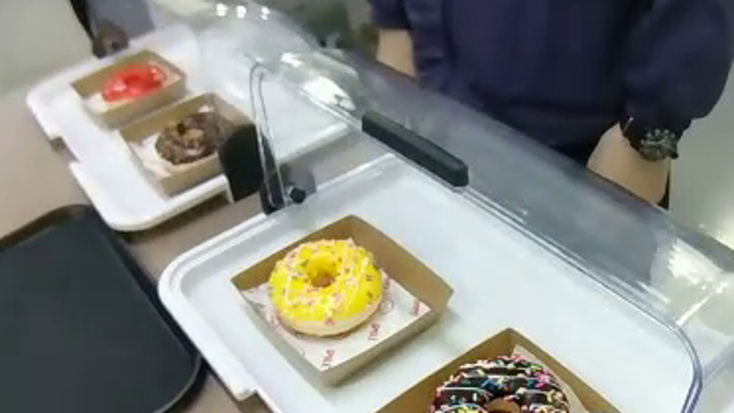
Can I get the width of the yellow donut at (325, 286), in cm?
Answer: 9.1
Work out how far the shallow brown cardboard holder at (396, 260) is from the camera's viewpoint. [cm]
Answer: 60.1
